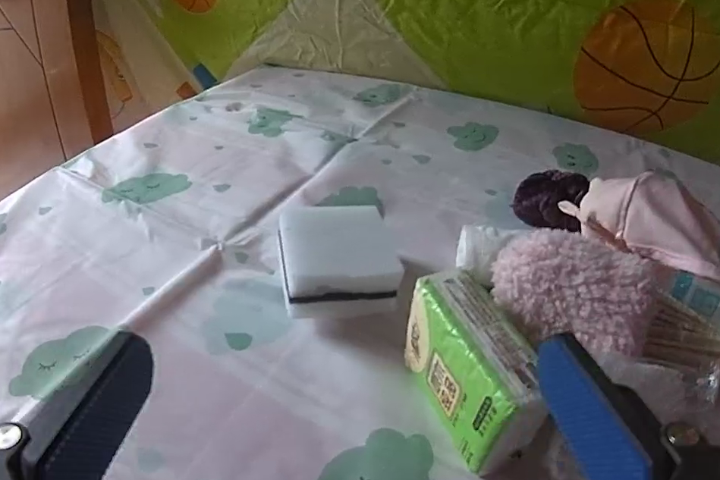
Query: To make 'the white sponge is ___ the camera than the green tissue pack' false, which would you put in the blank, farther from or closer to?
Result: Closer to.
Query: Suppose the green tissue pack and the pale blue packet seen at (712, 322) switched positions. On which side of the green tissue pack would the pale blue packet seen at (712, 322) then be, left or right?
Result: Left.
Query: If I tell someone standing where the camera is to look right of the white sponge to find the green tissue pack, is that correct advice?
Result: Yes.
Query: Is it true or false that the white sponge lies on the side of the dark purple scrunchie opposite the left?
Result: False.
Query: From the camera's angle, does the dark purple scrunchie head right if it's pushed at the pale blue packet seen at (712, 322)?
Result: Yes.
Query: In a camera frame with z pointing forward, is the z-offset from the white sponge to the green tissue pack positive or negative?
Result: Negative.
